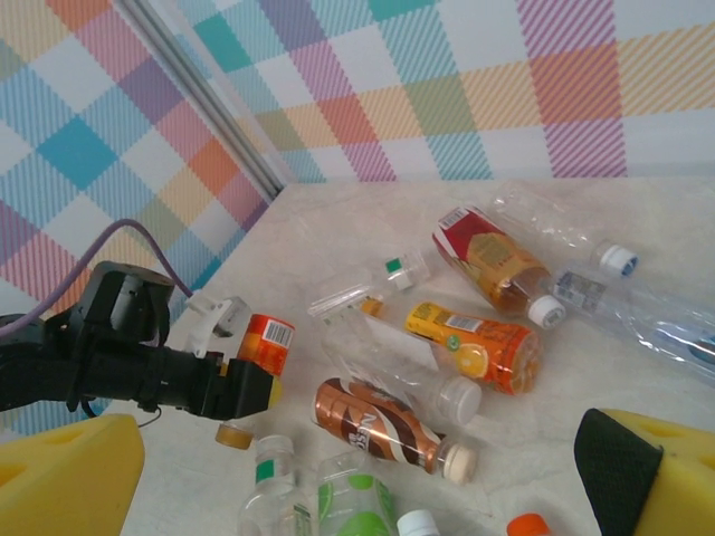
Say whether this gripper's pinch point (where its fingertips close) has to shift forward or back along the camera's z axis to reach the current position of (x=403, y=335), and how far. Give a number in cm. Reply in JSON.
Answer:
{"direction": "forward", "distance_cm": 34.2}

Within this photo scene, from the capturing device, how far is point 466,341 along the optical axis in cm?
41.6

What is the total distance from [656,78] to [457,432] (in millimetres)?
410

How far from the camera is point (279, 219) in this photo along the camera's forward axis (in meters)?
0.867

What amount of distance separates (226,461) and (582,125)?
0.592m

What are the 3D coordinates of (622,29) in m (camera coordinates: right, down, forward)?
(0.265, -0.235, 0.426)

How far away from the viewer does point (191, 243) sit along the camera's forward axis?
87.5 centimetres

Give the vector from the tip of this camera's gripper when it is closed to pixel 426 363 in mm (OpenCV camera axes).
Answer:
(68, 53, 317)

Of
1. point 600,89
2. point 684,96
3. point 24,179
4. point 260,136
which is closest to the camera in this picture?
point 684,96

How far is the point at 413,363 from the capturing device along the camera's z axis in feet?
1.355

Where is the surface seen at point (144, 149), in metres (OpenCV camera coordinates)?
(-0.374, -0.218, 0.787)

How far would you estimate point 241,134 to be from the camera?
35.35 inches

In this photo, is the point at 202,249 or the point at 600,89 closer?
the point at 600,89

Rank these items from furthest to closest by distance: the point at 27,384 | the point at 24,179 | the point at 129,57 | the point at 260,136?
1. the point at 260,136
2. the point at 129,57
3. the point at 24,179
4. the point at 27,384

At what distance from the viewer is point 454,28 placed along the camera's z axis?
50.9 centimetres

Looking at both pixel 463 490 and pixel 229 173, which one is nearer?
pixel 463 490

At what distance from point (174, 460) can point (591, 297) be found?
0.533m

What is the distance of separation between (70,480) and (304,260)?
0.665m

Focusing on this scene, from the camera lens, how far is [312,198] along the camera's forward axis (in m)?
0.861

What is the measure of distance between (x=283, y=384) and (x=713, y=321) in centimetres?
45.2

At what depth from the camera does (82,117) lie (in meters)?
0.706

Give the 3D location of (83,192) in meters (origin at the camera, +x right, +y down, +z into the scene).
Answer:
(-0.444, -0.127, 0.719)

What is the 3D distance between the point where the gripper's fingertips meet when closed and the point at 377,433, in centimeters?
33.4

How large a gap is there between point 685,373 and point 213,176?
82.1 cm

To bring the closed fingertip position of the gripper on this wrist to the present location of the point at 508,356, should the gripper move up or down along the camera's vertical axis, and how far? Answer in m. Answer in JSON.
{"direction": "down", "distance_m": 0.041}

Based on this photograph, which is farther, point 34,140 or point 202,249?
point 202,249

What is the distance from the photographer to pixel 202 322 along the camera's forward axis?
1.562ft
